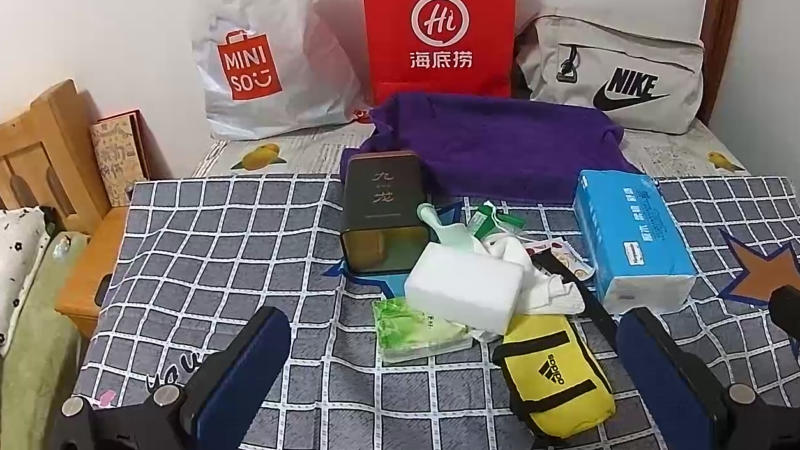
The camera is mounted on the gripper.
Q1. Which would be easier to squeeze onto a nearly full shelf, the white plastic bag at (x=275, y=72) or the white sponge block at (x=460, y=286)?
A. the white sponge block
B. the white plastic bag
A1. A

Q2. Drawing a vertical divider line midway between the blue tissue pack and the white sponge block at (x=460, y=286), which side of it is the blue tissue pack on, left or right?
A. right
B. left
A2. A

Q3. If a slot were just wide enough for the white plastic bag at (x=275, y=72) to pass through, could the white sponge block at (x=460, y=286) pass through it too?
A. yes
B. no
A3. A

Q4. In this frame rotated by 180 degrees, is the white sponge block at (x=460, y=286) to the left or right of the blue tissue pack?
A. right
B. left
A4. A

